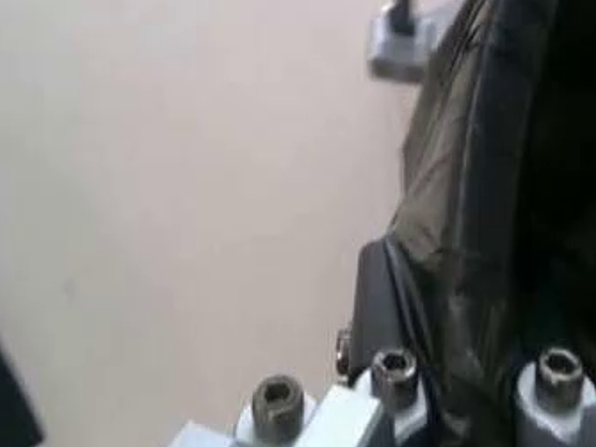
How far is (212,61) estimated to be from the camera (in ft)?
2.295

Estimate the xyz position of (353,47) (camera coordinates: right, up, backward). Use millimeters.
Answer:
(93, 214, -934)

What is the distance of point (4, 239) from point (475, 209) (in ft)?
1.562

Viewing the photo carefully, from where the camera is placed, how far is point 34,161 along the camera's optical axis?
1.724ft

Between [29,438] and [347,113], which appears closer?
[29,438]

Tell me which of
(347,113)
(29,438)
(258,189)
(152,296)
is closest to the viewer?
(29,438)

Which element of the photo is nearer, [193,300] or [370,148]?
[193,300]

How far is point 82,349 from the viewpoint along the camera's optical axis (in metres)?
0.528

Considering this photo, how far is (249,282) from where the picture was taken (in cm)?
68.5

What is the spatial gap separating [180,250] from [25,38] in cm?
19.8

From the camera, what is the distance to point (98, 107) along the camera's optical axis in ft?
1.899

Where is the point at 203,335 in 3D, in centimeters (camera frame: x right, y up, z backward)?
(-9.5, -8.8, -62.5)

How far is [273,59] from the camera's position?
78.0 cm

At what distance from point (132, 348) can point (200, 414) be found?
89 millimetres

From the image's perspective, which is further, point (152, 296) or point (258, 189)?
point (258, 189)

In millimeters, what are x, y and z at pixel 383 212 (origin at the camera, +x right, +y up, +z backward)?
(138, 13, -906)

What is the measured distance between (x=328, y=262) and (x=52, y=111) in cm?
37.8

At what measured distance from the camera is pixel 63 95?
21.81 inches

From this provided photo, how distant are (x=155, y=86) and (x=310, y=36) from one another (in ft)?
0.966

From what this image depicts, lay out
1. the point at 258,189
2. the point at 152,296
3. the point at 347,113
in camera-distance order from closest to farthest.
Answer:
1. the point at 152,296
2. the point at 258,189
3. the point at 347,113

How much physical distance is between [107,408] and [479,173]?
1.618ft

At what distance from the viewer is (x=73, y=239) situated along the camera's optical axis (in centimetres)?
54.0

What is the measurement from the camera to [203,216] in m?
0.652
